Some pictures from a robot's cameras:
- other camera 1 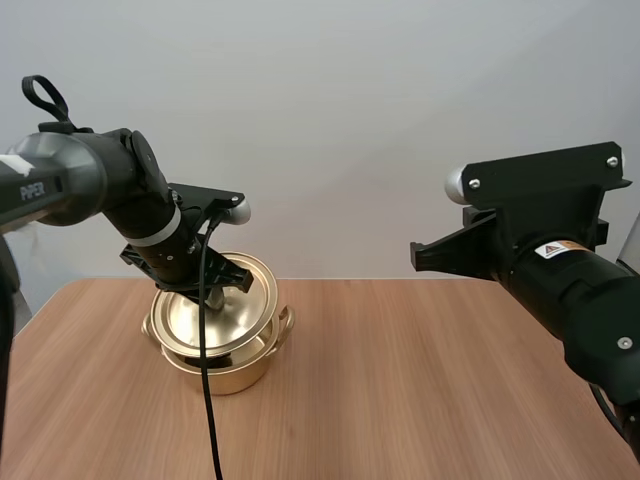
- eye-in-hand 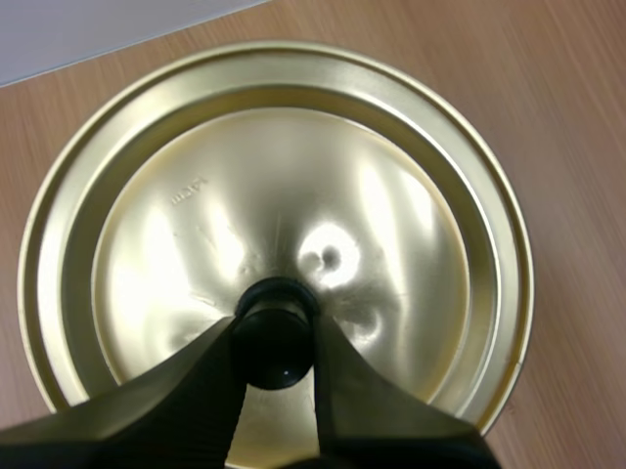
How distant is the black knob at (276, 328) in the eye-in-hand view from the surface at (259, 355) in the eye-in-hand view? 0.9 cm
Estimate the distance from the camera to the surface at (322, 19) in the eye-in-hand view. 27.7 cm
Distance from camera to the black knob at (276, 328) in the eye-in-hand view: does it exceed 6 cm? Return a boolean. True
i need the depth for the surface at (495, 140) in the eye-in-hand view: 26.6 cm
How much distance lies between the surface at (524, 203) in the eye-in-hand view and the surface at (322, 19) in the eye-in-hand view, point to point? 19.6 cm
